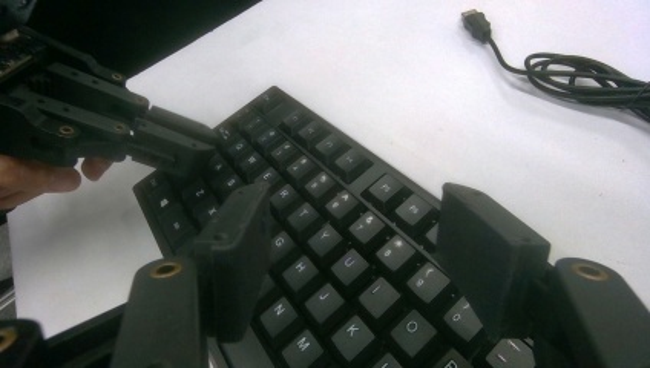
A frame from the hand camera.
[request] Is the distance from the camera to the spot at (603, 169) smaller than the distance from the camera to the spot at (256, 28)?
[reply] Yes
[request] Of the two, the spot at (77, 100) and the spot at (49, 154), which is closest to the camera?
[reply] The spot at (49, 154)
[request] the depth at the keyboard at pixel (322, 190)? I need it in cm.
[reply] Approx. 18.1 centimetres
